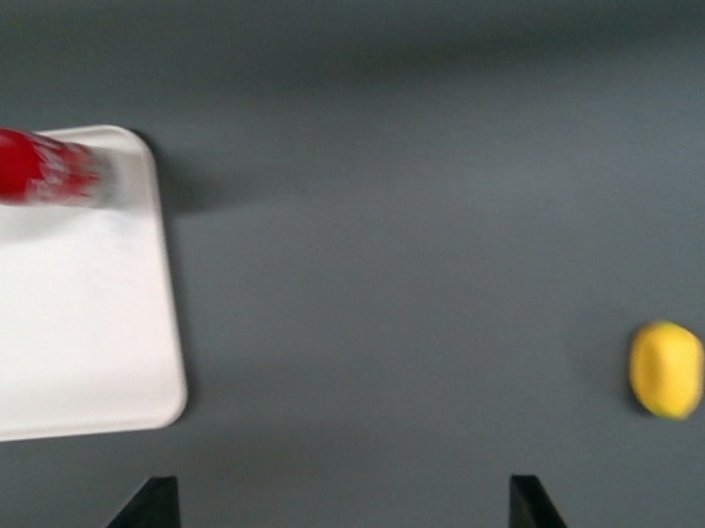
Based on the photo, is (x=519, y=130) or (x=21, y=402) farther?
(x=21, y=402)

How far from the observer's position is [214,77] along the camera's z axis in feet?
1.586

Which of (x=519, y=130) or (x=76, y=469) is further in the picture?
(x=76, y=469)

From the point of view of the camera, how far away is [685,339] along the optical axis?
448 mm

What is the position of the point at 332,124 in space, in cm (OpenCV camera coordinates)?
(-1.7, -11.8, 48.3)

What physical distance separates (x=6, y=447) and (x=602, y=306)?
55.5 centimetres

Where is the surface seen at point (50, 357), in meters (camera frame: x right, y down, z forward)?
(-0.270, 0.084, 0.504)

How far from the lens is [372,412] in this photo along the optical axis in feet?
1.637

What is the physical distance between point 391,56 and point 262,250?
0.649 ft

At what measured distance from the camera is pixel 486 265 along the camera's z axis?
48.6 cm

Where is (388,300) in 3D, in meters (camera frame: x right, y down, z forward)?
(0.032, 0.032, 0.491)

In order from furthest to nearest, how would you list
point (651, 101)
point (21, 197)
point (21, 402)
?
point (21, 402)
point (651, 101)
point (21, 197)

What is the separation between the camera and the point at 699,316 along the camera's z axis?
1.584 ft

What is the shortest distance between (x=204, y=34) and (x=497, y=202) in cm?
28.5

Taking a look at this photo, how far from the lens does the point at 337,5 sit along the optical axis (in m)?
0.476

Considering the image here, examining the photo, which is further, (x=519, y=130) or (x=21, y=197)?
(x=519, y=130)

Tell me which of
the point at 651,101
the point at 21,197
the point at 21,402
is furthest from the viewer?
the point at 21,402

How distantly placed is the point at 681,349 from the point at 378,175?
289 mm

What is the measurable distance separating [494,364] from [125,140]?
37.4 cm

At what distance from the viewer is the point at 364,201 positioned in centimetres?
48.6

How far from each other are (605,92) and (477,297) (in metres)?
0.204

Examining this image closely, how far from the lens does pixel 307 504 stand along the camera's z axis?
19.97 inches

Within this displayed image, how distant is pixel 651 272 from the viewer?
0.481 metres
